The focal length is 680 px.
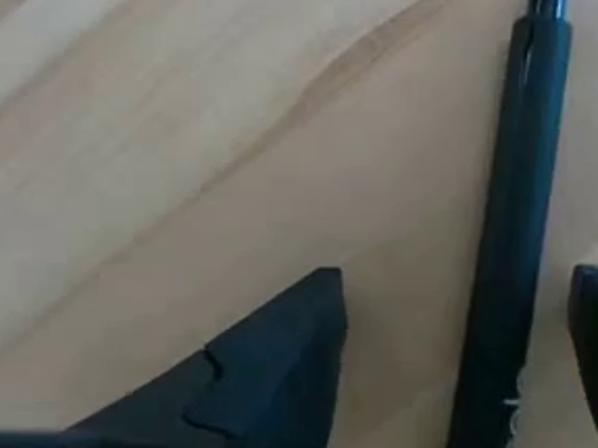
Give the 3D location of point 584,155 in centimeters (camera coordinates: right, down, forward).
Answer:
(4.4, -1.0, 9.9)

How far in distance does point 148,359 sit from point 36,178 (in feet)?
0.104

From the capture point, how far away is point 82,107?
0.105 meters

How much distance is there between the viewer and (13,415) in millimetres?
102

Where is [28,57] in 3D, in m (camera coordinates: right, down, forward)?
(-0.041, -0.026, 0.106)

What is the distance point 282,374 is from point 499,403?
0.039 meters

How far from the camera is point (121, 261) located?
0.337ft

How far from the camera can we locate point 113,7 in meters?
0.106

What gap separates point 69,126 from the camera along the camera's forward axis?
105 millimetres

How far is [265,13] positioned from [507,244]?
5.1cm

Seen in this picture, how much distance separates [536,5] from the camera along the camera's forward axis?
0.099 m

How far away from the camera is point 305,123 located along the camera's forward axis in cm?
10.2

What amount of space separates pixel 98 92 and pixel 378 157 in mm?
43

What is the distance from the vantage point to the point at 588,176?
0.098 meters

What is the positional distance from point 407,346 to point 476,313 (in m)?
0.011

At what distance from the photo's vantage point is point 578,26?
0.100m

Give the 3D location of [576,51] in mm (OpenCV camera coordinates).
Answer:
(43, -27, 100)
